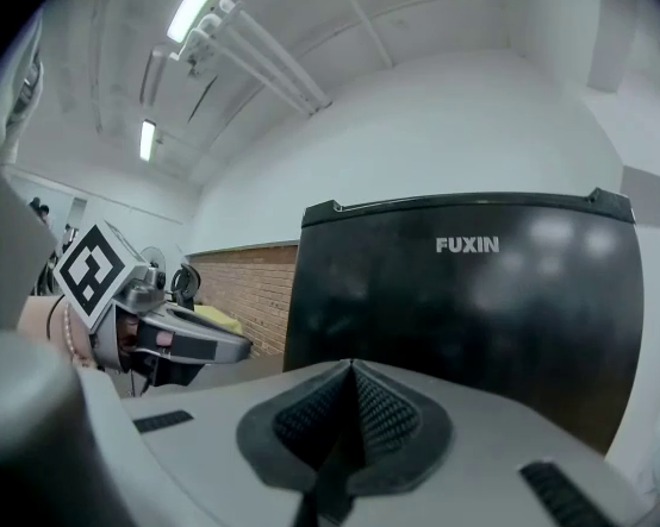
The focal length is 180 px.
> For my depth test, please say which of the point at 421,315 and the door near 467,303 is the farther object. If something is missing from the image, reply none.
point at 421,315
> Check: the point at 448,121 nearer than 2000 millimetres to camera?
Yes.
